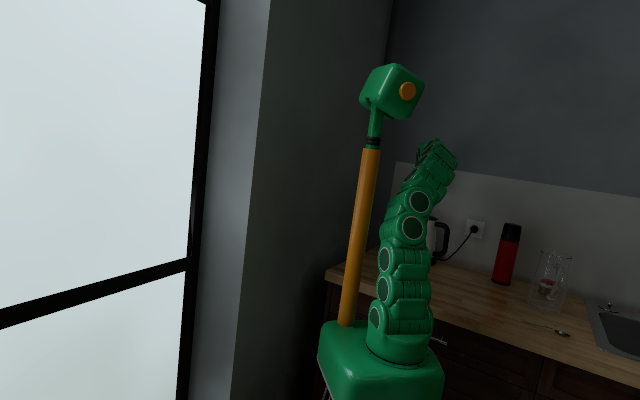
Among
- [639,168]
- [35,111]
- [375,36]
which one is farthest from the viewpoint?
[375,36]

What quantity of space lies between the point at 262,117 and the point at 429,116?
3.347ft

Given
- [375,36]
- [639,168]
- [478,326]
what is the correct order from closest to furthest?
[478,326]
[639,168]
[375,36]

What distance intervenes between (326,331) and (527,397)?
0.689m

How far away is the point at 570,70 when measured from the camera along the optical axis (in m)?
1.564

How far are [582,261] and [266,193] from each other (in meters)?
1.356

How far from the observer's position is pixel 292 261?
151.1cm

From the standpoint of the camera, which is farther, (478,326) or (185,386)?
(185,386)

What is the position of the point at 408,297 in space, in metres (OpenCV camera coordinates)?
(0.235, 0.259, 1.001)

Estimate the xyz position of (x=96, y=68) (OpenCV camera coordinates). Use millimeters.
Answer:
(-540, -317, 910)

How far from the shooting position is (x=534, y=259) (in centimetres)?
168.0

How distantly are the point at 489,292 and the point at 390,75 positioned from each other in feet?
3.271

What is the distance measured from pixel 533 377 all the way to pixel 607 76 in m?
1.195

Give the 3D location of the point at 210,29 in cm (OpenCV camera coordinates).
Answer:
(-33.8, -52.6, 116.2)

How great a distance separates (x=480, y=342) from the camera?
1276 mm

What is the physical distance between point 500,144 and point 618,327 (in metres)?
0.852

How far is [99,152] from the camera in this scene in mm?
956

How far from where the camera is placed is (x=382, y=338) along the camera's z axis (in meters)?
0.992

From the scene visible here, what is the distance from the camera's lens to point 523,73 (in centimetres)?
165.1

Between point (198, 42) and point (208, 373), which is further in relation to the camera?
point (208, 373)

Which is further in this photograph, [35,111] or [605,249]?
[605,249]

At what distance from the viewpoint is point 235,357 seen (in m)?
1.286

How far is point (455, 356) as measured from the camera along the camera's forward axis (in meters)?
1.314
